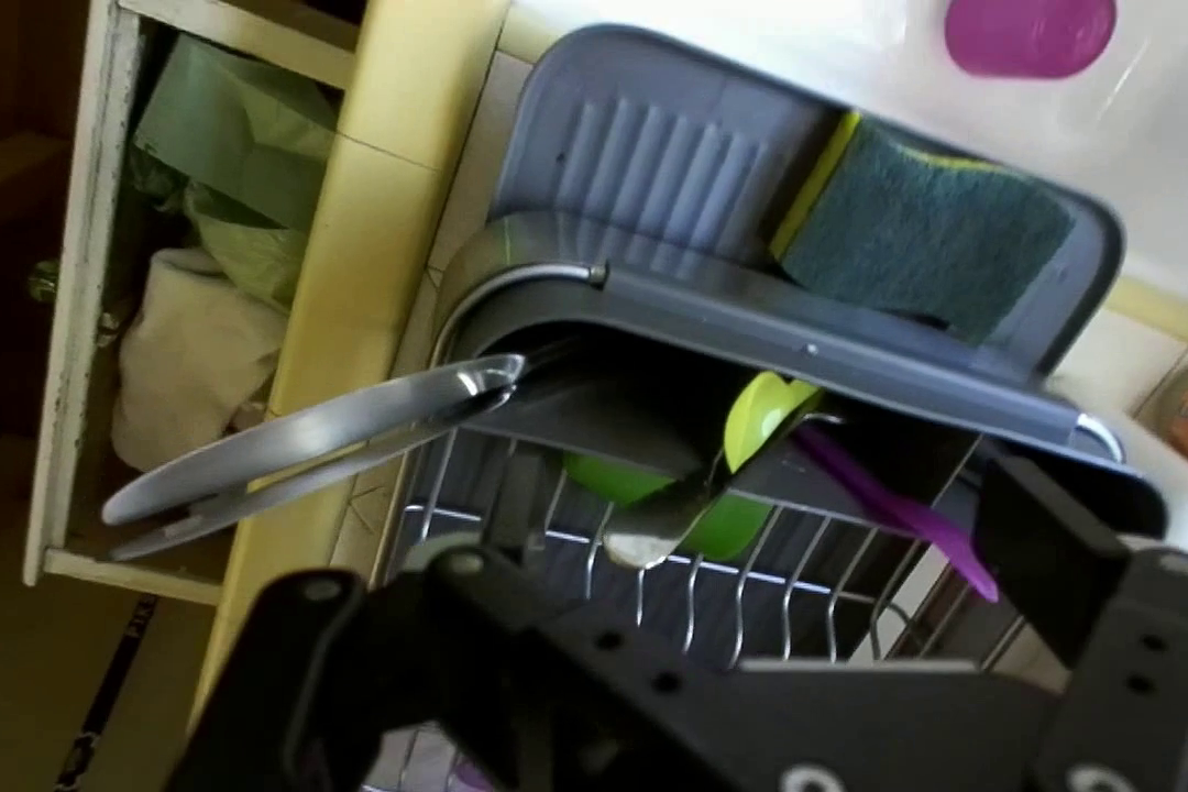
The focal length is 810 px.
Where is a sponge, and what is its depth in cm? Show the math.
Position in the image: (923, 234)
Endpoints: (801, 190), (1034, 276)
Size in the image = sqrt((1034 - 801)^2 + (276 - 190)^2) = 248 px
Actual size: about 11.7 cm
Depth = focal length * actual size / size in the image = 810 * 11.7 / 248 = 38.2 cm
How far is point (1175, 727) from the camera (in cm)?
7.7
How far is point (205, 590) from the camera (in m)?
0.635
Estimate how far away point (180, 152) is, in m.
0.467
